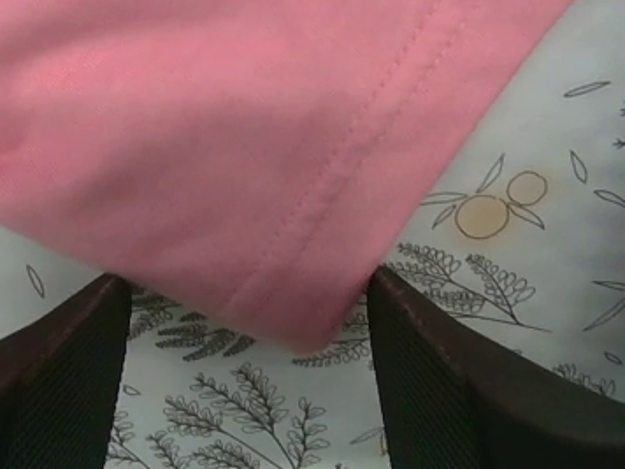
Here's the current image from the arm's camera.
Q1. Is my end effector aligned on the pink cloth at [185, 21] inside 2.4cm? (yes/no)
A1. no

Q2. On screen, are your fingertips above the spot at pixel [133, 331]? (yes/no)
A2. yes

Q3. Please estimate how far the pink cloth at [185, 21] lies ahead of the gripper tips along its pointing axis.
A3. around 24mm

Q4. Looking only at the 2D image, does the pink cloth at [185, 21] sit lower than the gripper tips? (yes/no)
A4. no

